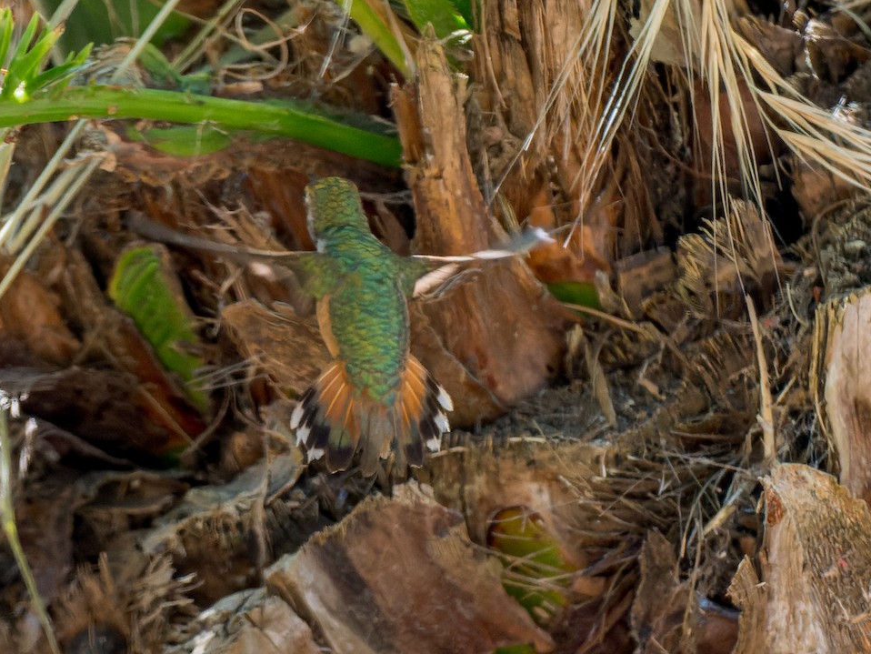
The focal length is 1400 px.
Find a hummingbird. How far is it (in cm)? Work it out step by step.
Location: (363, 333)
Opposite edges: (324, 179), (402, 467)
Apparent size = √((402 − 324)² + (467 − 179)²) = 298 px
Physical size ≈ 7.0 cm
Distance from the camera = focal length × physical size ÷ apparent size = 1400 × 7.0 ÷ 298 = 32.9 cm
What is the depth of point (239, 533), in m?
0.339
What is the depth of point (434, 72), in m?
0.313
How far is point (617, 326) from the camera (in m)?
0.341
